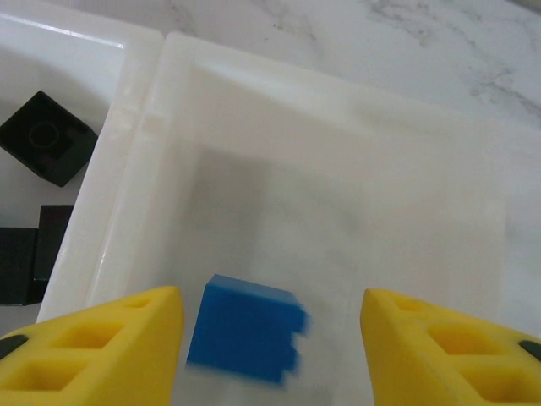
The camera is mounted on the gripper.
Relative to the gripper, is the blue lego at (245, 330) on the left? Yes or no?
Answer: yes
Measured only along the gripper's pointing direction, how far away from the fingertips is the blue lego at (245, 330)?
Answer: 2.0 centimeters
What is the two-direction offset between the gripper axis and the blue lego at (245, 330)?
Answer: left 1.1 centimeters and down 3.6 centimeters
